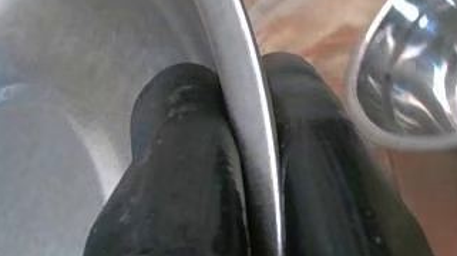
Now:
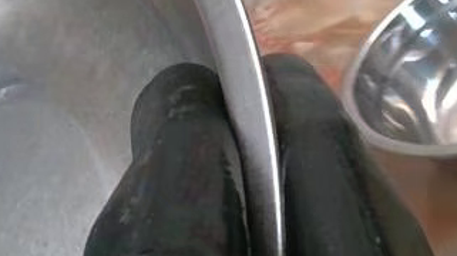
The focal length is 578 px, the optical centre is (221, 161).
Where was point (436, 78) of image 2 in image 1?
[443, 67]
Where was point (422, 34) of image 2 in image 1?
[419, 24]
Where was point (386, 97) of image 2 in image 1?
[394, 95]
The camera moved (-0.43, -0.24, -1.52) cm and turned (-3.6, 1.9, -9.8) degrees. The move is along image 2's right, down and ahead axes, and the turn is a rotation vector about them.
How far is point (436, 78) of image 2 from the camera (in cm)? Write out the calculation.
In image 1: (443, 67)
Lens distortion: small
Corrected for the turn = (443, 67) rotated by (3.6, -1.9, 9.8) degrees = (439, 69)
Disparity in y = 69 - 78 = -9 px, too small to triangulate
Depth ≈ 26.2 cm
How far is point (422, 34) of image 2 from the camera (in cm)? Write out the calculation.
In image 1: (419, 24)
Lens distortion: small
Corrected for the turn = (419, 24) rotated by (3.6, -1.9, 9.8) degrees = (424, 21)
Disparity in y = 21 - 34 = -13 px
Pixels from centre = 21 - 161 = -140 px
Depth = (focal length · move down - pixels from centre · move ahead) / disparity = (578 · (-0.24) - (-140) · (-1.52)) / (-13) = (-138.72 - 212.8) / (-13) = -351.52 / (-13) = 27.0 cm
